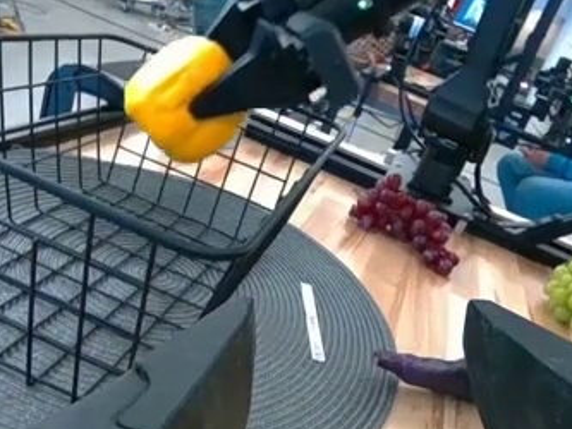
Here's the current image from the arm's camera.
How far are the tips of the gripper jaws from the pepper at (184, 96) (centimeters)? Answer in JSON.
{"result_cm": 23.9}
